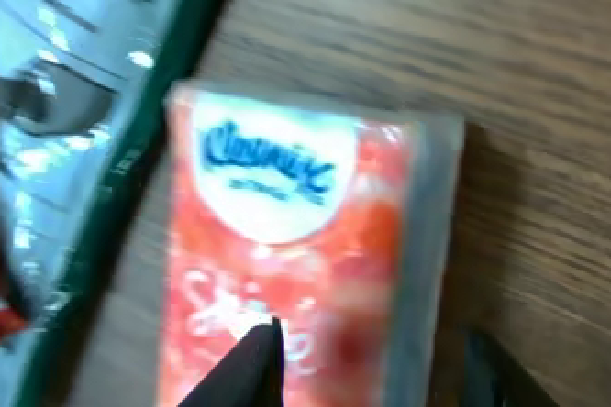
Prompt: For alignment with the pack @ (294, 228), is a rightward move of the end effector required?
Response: No.

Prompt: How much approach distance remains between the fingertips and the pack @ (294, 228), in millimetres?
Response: 19 mm more.

